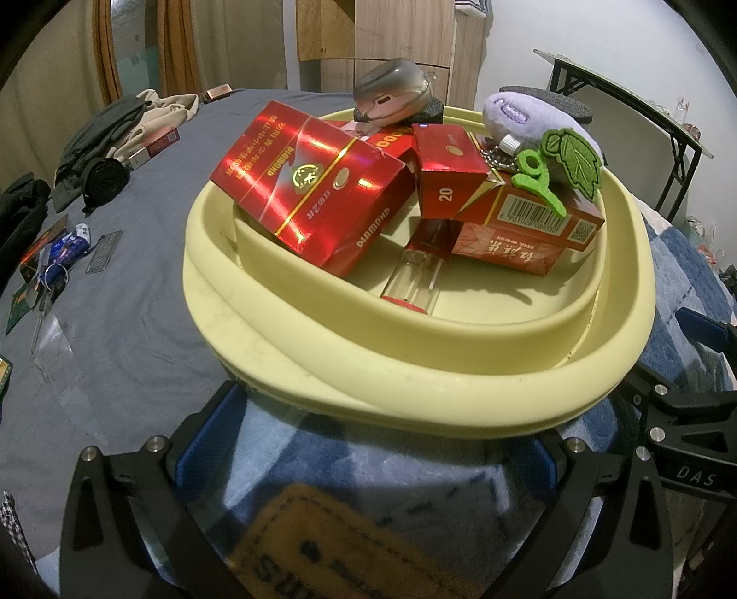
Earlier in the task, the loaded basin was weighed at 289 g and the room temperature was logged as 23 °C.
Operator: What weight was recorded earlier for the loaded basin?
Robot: The recorded weight was 289 g.
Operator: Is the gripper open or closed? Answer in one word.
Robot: Open
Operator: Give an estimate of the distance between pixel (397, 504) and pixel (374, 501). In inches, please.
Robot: Looks like 0.3in.
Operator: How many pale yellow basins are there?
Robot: There is one pale yellow basin.
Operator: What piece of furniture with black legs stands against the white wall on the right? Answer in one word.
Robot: Table
